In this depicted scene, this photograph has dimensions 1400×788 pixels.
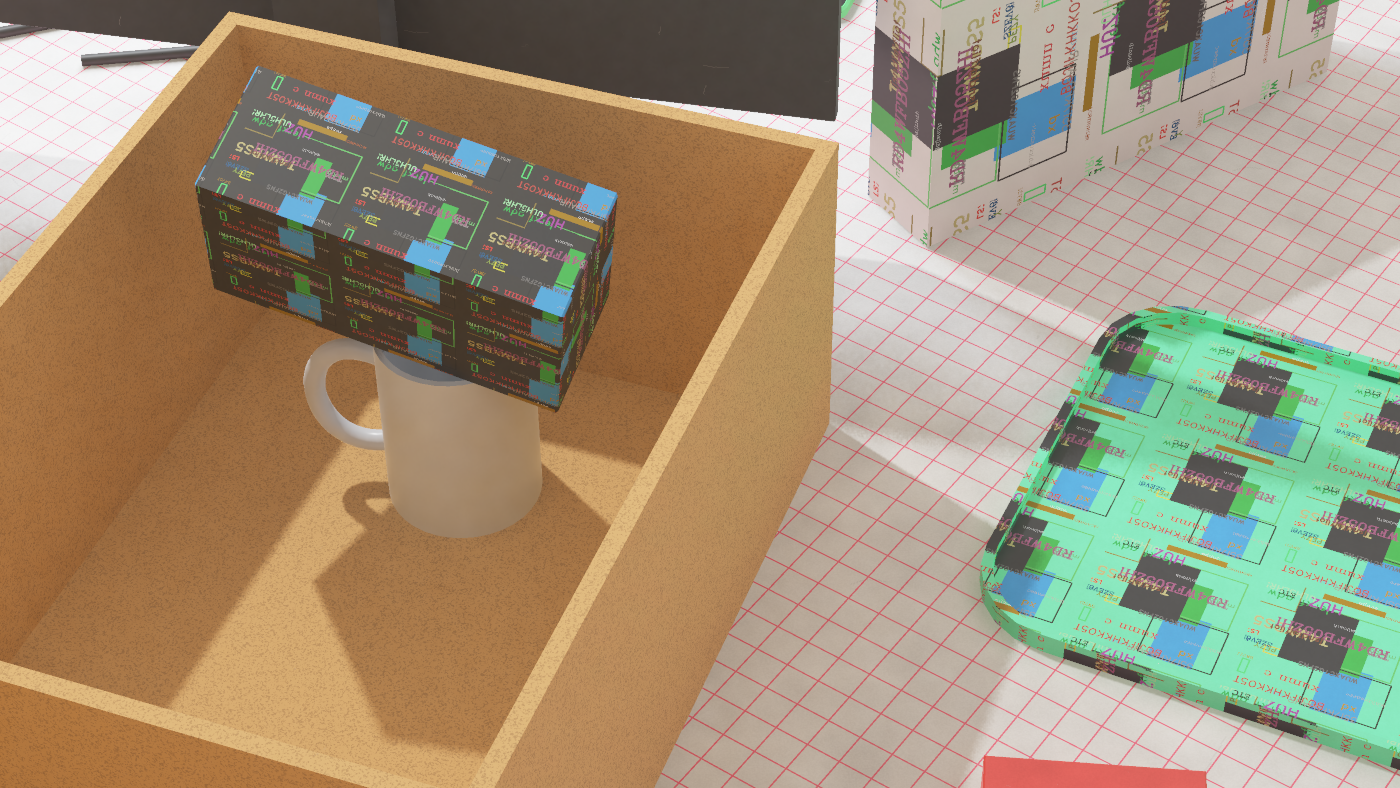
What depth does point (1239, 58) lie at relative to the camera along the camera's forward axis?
148.6 centimetres

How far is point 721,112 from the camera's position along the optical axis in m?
1.516

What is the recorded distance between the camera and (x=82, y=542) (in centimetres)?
126.0

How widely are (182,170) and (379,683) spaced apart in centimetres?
25.6

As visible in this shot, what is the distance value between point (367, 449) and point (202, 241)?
127 mm

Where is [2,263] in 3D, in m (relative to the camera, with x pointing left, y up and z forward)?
(0.360, 0.067, 1.426)

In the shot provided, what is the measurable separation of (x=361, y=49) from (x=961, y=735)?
1.361ft

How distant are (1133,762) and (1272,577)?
0.423 ft

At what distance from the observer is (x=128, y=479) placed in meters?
1.290

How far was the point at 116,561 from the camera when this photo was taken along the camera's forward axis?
1265 mm

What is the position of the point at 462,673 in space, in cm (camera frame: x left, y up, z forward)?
(10.4, -12.3, 121.4)

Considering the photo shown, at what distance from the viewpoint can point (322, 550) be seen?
49.97 inches

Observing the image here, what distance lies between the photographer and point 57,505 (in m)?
1.229

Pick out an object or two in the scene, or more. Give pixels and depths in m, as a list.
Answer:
- box (407,237): 1.138 m

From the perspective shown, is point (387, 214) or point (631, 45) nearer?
point (387, 214)

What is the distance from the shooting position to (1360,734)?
117.5 cm

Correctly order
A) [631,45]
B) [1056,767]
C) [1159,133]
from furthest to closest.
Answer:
[1159,133]
[631,45]
[1056,767]

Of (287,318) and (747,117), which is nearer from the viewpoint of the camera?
(287,318)
